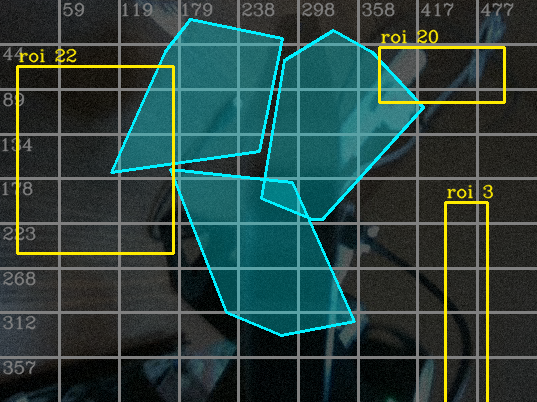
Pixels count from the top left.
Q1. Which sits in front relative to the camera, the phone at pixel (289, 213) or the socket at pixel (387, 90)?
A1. phone

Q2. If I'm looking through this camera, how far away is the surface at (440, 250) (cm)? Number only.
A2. 92.1

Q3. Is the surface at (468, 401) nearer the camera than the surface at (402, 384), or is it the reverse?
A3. surface at (402, 384)

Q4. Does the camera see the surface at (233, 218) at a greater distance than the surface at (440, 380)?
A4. no

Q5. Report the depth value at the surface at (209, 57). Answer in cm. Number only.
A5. 32.2

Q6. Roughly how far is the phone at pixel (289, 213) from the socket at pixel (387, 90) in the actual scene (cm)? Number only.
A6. 55.4

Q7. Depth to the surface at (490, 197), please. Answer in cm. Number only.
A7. 89.5

